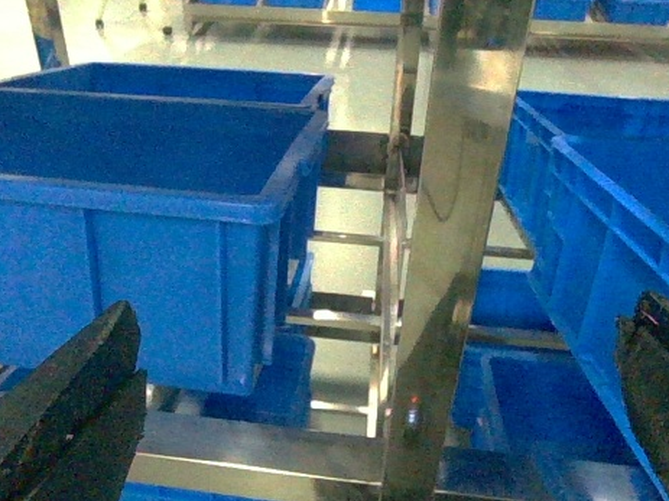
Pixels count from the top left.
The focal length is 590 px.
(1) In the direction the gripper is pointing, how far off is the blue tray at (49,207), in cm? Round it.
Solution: 28 cm
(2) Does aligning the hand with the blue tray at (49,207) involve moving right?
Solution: nope
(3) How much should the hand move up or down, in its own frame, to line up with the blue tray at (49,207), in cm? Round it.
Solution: 15 cm down
